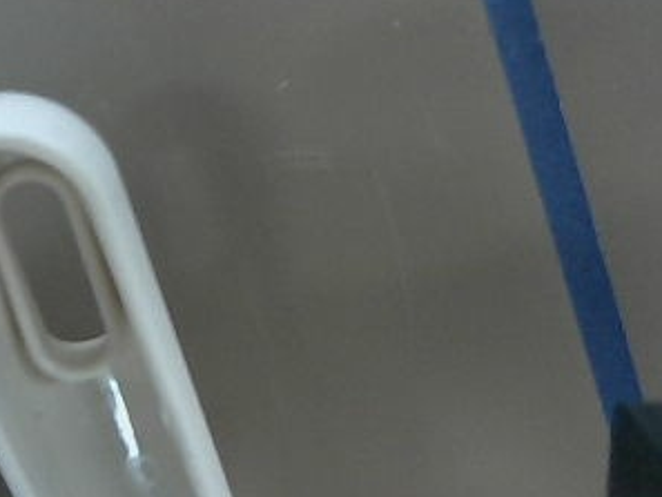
The range from the camera to the spot at pixel 417,330 is 248 millimeters.
In camera coordinates, the spot at pixel 235,319 has a depth of 243 millimeters.
The depth of the spot at pixel 117,32 is 222 millimeters.
Seen from the camera, the spot at pixel 252,310 lies at a depth of 243 millimeters.
From where the picture was taken, the spot at pixel 339,94 is about 231 millimeters away.
In camera coordinates, the spot at pixel 502,85 has a depth of 234 millimeters.
Taking depth into account, the spot at pixel 252,310 and the spot at pixel 117,32 are 71 millimeters apart.
